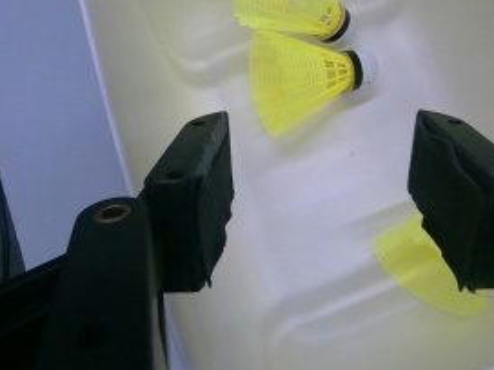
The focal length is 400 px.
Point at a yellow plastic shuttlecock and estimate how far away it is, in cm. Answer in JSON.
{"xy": [407, 249], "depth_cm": 25.1}
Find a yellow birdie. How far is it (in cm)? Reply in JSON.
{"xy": [302, 73], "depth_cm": 22.6}
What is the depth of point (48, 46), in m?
0.285
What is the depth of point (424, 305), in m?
0.247
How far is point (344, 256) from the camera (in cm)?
25.1
